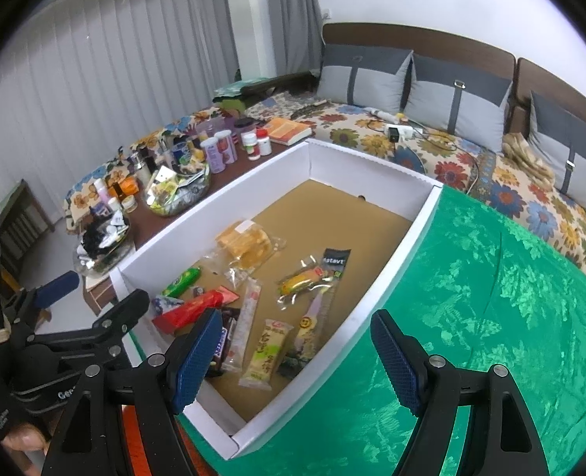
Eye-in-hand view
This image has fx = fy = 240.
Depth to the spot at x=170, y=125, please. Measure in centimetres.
That's 111.8 centimetres.
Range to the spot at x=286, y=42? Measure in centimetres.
It's roughly 130.1 centimetres from the lens.
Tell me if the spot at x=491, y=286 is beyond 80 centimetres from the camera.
no
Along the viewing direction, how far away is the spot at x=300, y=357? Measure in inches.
Depth: 11.1 inches.
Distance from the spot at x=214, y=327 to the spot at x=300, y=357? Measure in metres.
I'd say 0.217 metres.
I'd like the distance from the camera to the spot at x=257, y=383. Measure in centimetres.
26.7 centimetres from the camera.
